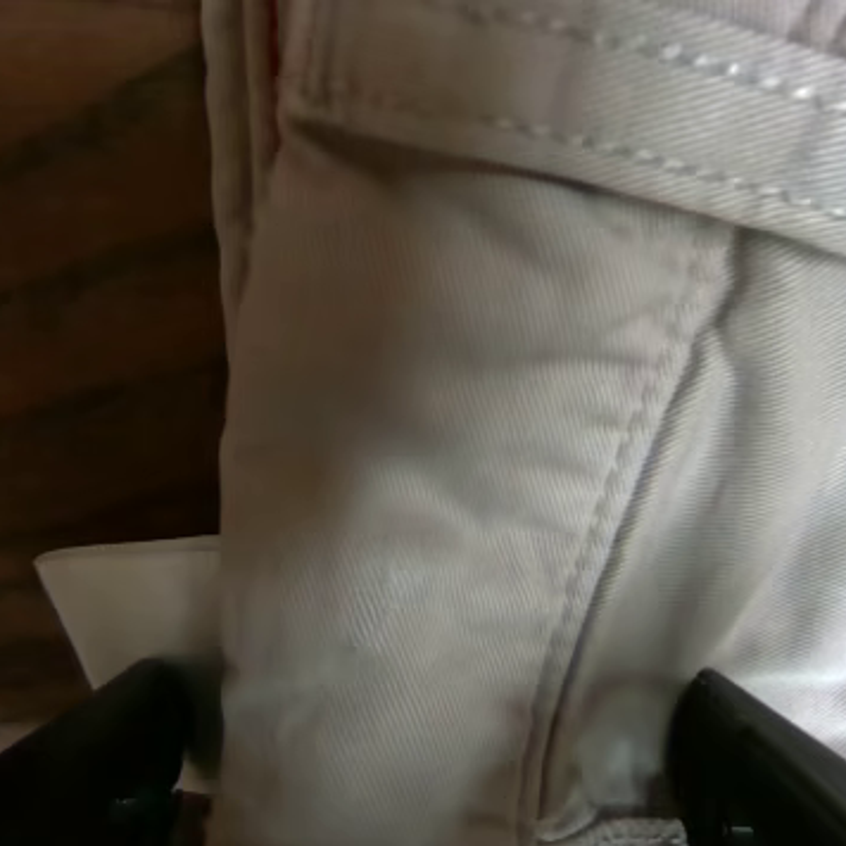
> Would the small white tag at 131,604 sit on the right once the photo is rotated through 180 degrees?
yes
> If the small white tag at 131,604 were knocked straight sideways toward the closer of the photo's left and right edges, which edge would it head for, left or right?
left
